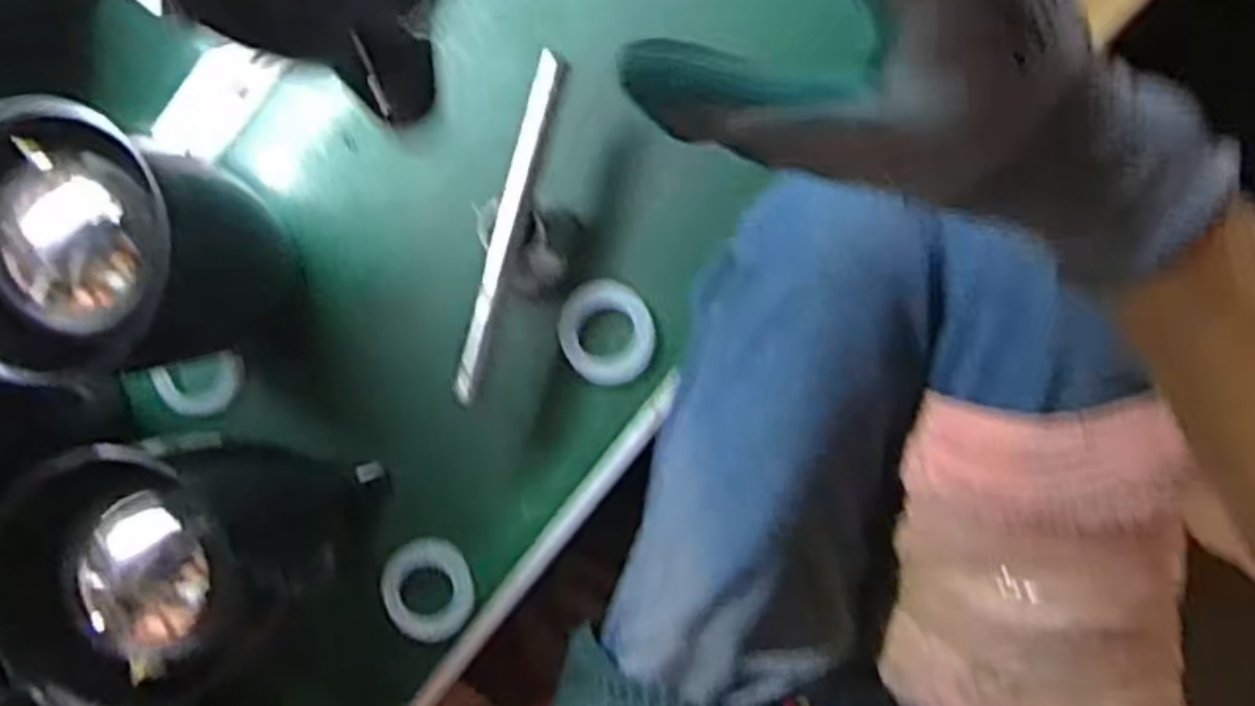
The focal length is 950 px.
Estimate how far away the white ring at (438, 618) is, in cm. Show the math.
Opposite edges: (429, 536), (429, 644)
Actual span ≈ 6.9 cm
Span in pixels = 644 - 536 = 108 px
Depth = focal length × actual span / span in pixels = 950 × 6.9 / 108 = 60.7 cm
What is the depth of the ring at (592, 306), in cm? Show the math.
Opposite edges: (605, 278), (605, 386)
Actual span ≈ 6.8 cm
Span in pixels = 386 - 278 = 108 px
Depth = focal length × actual span / span in pixels = 950 × 6.8 / 108 = 59.8 cm
